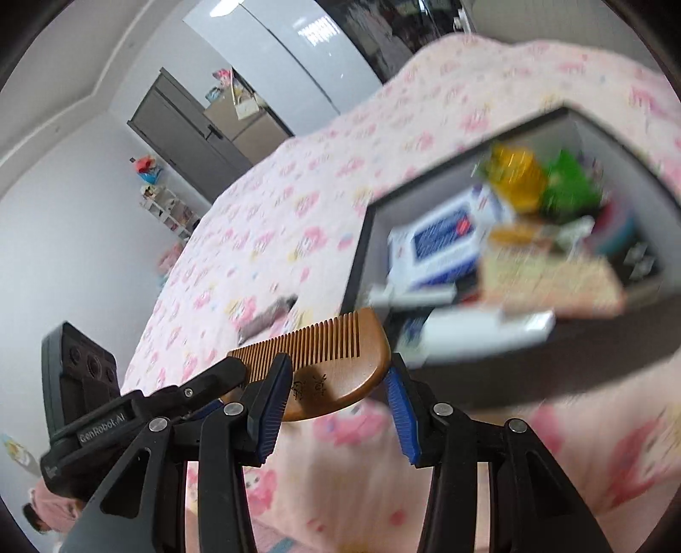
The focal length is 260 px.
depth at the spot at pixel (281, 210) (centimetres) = 70.1
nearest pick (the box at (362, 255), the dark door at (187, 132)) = box
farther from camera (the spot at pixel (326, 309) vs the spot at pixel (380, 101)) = spot at pixel (380, 101)
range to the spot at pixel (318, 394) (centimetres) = 11.4
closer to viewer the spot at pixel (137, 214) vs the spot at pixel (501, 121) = spot at pixel (501, 121)
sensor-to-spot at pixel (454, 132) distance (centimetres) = 42.3
